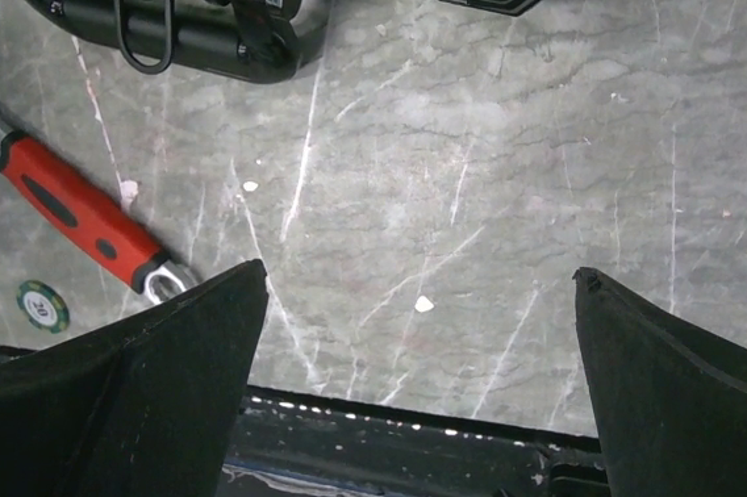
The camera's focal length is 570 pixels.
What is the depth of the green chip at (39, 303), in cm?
37.7
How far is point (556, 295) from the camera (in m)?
0.266
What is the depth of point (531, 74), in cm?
22.8
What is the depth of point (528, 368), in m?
0.288
